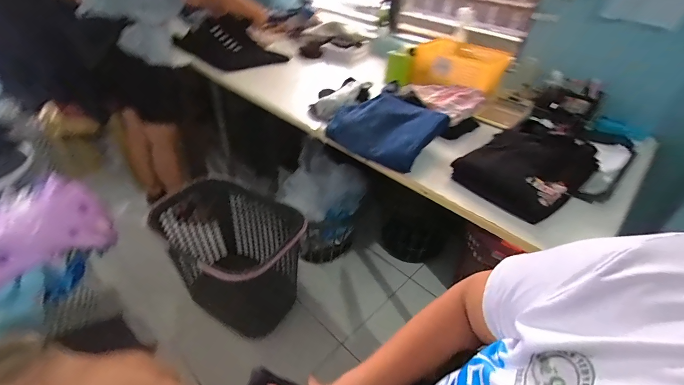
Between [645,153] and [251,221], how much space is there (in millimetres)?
1179

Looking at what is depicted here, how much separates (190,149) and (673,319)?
59.53 inches

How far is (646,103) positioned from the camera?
1.012 meters

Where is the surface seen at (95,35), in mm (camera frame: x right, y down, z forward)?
(-853, -544, 1119)

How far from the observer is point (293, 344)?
1.065 meters

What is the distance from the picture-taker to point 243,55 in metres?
1.305

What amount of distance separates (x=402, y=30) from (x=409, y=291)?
1074 mm

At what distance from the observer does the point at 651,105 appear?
39.92 inches

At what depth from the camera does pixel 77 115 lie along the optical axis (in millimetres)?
1315

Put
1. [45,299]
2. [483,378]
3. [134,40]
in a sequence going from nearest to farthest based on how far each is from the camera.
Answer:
[483,378] < [45,299] < [134,40]

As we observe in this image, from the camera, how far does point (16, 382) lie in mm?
506

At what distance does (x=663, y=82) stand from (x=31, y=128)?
90.67 inches

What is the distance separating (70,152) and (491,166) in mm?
1716

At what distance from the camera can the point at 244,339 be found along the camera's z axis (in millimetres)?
1056

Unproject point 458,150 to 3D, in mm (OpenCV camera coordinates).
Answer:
(295, -105, 817)

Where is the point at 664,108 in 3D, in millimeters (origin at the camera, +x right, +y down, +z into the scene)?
(1010, -263, 1012)

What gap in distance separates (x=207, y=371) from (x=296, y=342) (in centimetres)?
27.5

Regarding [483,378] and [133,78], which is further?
[133,78]

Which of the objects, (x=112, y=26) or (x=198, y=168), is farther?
(x=198, y=168)

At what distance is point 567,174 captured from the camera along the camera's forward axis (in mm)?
693

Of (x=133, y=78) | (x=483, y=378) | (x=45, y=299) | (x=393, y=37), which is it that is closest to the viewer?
(x=483, y=378)

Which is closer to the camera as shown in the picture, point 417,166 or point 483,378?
point 483,378

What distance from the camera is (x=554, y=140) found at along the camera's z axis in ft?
2.334
